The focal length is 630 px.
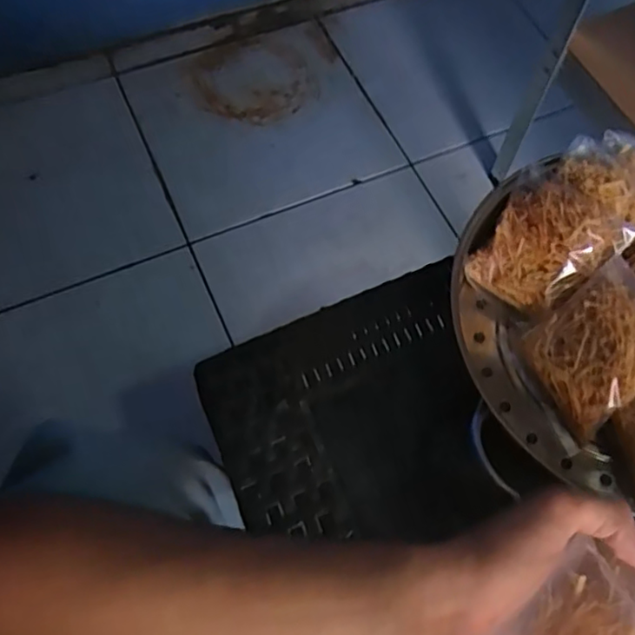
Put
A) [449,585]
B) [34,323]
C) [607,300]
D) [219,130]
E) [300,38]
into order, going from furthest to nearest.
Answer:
[300,38]
[219,130]
[34,323]
[607,300]
[449,585]

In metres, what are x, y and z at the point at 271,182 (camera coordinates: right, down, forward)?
(-0.074, -0.219, 1.026)

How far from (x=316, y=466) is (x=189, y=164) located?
70.9cm

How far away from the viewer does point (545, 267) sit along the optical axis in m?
0.432

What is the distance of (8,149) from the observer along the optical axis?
1.054m

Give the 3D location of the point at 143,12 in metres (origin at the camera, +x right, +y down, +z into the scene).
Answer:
(-0.301, -0.531, 1.101)

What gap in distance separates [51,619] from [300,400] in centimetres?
20.0

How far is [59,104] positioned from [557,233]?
0.901m

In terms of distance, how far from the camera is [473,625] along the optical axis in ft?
0.908

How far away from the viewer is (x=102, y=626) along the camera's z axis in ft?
0.954

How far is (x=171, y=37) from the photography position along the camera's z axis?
1.150 metres

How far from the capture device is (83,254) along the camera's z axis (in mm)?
1013

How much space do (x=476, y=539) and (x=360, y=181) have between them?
2.762 feet

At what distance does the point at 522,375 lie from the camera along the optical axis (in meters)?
0.438

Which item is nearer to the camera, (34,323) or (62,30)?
(34,323)

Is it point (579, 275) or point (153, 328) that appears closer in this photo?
point (579, 275)

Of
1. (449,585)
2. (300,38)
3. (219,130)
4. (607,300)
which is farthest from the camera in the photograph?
(300,38)

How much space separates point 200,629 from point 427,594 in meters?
0.103

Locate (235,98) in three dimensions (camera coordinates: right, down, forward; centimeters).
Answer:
(-14.0, -37.8, 108.9)

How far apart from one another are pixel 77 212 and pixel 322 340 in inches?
27.96

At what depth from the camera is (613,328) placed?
1.304 ft

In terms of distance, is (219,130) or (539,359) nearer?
(539,359)

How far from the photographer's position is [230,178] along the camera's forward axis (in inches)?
40.13
